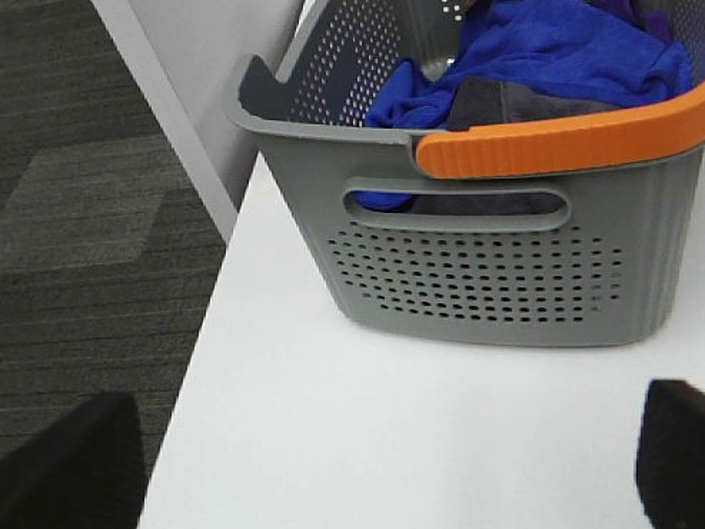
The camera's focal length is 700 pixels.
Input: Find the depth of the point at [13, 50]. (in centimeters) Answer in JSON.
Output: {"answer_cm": 277.4}
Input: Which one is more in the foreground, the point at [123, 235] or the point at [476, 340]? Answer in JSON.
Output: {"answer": "point at [476, 340]"}
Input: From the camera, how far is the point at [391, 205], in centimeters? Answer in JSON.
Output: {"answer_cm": 48.9}
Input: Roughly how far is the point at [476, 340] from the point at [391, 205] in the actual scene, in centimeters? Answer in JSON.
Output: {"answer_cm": 11.1}
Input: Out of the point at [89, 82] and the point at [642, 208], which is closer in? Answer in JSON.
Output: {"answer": "point at [642, 208]"}
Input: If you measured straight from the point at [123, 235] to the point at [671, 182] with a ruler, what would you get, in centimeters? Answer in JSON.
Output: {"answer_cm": 168.9}
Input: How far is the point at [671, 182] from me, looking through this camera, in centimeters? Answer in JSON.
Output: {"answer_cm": 32.2}
